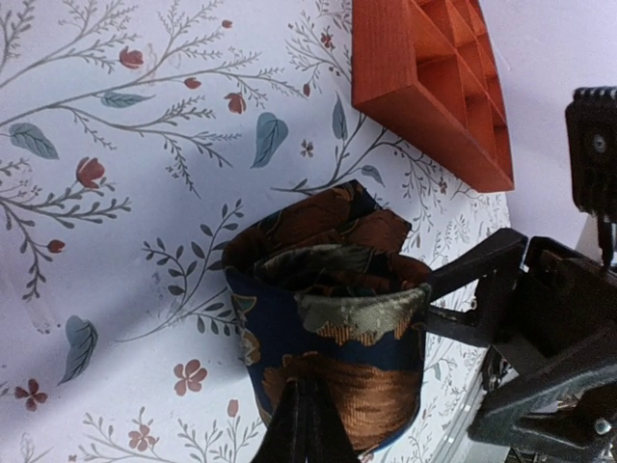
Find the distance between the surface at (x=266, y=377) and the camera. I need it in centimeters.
around 10.0 centimeters
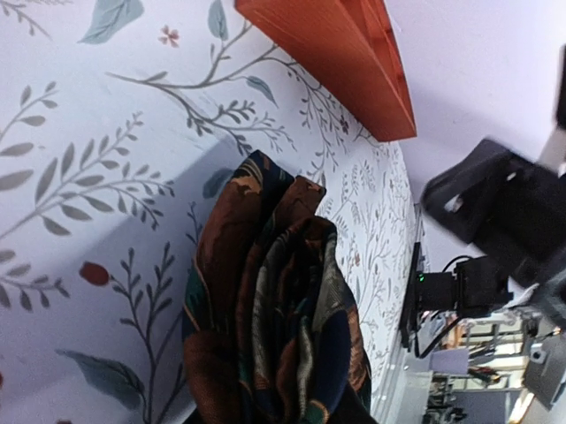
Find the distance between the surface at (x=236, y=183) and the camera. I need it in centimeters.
around 10.4 centimeters
